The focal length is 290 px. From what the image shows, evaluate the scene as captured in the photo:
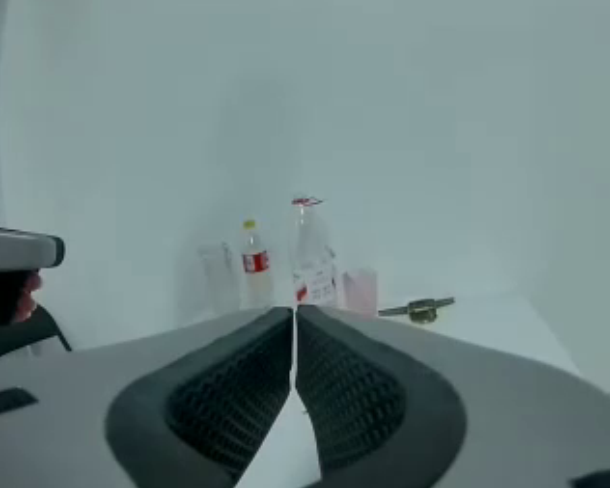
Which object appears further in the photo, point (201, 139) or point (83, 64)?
point (83, 64)

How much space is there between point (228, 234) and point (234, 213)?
6.6cm

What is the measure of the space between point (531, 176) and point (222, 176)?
774 mm

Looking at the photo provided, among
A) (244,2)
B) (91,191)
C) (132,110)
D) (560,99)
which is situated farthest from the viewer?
(91,191)

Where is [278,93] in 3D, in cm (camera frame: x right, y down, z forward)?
(-6.7, -37.5, 66.1)

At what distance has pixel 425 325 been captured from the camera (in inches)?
24.21

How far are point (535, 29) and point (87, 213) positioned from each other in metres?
1.57

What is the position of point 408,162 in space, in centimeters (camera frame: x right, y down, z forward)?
(23.6, -17.5, 61.9)

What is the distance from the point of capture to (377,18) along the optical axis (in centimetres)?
53.1

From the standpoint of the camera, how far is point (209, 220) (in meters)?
0.82

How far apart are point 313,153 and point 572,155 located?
2.002 ft

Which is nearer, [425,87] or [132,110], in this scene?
[425,87]

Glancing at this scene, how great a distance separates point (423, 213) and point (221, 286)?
0.53 meters

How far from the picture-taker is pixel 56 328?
3.287ft

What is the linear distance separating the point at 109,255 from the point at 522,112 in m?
1.37

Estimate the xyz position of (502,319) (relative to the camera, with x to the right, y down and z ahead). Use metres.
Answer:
(0.403, 0.175, 0.556)

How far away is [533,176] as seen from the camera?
0.54 meters

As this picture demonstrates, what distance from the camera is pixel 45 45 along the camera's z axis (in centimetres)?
89.3

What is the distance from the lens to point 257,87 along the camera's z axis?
67.4 cm

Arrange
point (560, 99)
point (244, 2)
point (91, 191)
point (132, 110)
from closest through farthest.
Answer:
1. point (560, 99)
2. point (244, 2)
3. point (132, 110)
4. point (91, 191)

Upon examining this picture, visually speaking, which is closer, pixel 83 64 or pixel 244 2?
pixel 244 2

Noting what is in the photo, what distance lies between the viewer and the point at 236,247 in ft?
2.66

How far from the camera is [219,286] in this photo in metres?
0.75
